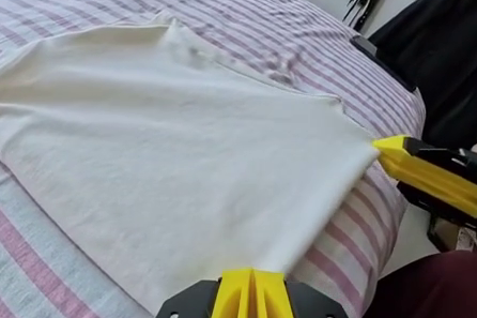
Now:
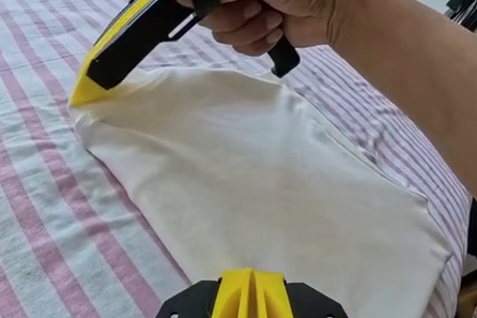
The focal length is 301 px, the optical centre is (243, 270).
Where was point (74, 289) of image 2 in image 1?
out of view
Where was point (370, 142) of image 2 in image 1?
[283, 64]
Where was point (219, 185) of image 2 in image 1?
[82, 128]
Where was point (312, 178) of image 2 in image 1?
[190, 101]
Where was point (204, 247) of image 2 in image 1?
[63, 185]
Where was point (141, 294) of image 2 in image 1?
[10, 240]
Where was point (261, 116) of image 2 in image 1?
[137, 57]
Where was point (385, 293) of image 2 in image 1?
[277, 199]
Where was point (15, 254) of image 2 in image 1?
out of view
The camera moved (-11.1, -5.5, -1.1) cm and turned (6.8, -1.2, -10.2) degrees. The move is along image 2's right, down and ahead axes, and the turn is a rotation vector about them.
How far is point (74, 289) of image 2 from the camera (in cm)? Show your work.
Match in image 1: out of view, so can't triangulate
Estimated depth ≈ 21.3 cm
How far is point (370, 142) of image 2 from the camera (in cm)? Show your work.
Match in image 1: (283, 64)
Lens distortion: too large to triangulate
Estimated depth ≈ 56.4 cm
